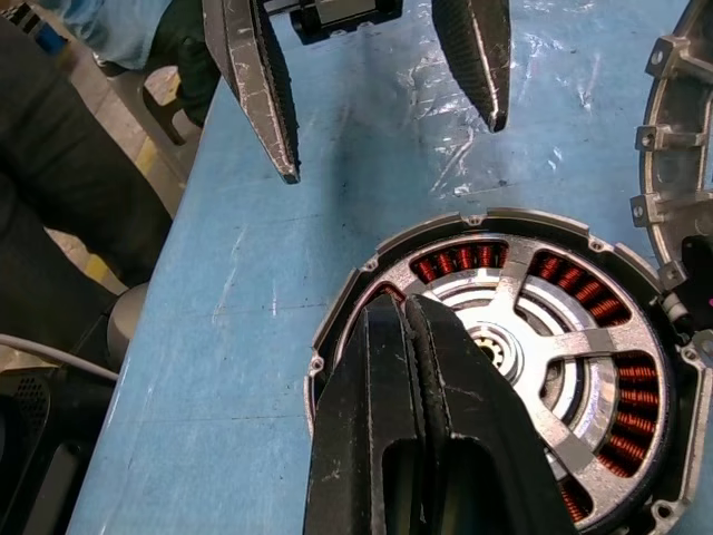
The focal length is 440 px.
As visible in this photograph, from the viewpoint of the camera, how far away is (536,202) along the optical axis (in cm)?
16.5

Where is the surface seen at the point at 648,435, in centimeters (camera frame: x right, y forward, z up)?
(6.4, 9.3, -3.5)

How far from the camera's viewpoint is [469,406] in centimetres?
6.2

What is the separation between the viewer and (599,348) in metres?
0.105

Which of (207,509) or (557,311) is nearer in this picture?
(557,311)

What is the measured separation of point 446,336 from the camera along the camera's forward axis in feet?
0.253

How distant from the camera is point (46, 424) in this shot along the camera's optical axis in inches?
9.10

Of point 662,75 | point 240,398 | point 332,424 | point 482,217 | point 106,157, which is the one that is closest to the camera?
point 332,424

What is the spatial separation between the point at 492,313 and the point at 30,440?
242 mm

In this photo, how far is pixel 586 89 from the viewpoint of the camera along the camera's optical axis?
190 mm

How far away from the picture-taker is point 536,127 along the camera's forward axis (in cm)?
18.7

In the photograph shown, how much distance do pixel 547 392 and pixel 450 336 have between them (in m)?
0.046

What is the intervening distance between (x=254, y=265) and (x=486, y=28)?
0.127m

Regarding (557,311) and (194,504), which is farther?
(194,504)

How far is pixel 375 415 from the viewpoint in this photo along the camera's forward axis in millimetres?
61

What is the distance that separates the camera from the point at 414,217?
178 mm

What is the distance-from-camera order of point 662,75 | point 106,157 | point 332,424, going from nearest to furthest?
point 332,424
point 662,75
point 106,157

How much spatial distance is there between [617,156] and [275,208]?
0.467 feet

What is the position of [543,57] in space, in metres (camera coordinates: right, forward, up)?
(0.092, 0.209, 0.102)

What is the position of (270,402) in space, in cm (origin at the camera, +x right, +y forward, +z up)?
(-2.8, 15.3, -4.6)

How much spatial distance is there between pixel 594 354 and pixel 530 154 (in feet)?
0.336

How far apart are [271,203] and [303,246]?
34mm
